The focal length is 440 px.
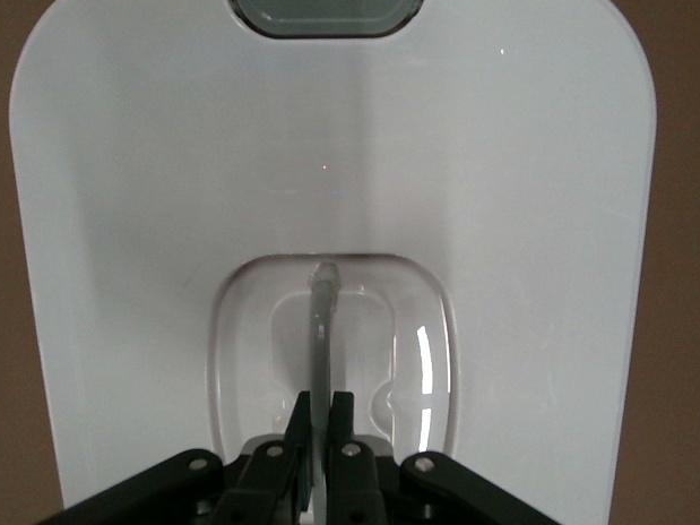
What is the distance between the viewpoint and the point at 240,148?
0.154m

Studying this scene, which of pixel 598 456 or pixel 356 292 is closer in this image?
pixel 356 292

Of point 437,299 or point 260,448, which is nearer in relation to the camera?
point 260,448

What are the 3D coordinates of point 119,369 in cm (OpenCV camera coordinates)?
(-9.0, 4.2, 17.0)

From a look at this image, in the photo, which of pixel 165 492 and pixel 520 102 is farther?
pixel 520 102

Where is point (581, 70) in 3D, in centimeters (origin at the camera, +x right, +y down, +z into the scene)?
(8.4, -6.9, 15.8)

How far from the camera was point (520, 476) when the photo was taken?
0.183m

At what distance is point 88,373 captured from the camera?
0.172m

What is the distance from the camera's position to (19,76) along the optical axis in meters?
0.158

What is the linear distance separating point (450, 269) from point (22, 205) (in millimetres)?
166

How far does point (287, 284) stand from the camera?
0.165m

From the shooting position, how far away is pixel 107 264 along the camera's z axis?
16.3 cm

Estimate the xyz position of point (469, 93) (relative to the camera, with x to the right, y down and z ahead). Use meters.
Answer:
(0.041, -0.057, 0.148)

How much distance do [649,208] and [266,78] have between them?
153 millimetres

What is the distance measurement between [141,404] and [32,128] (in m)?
0.112

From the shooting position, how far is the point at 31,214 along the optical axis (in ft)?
0.554

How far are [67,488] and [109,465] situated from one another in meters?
0.033

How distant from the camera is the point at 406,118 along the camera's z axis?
150 millimetres

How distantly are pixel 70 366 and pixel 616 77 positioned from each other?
0.768ft

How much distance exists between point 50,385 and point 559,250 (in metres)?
0.215

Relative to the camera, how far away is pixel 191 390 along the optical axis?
17.2 centimetres

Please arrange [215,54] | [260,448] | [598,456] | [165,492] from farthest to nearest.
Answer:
[598,456] > [215,54] > [260,448] > [165,492]

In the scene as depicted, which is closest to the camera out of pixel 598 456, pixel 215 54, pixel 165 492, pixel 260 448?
pixel 165 492
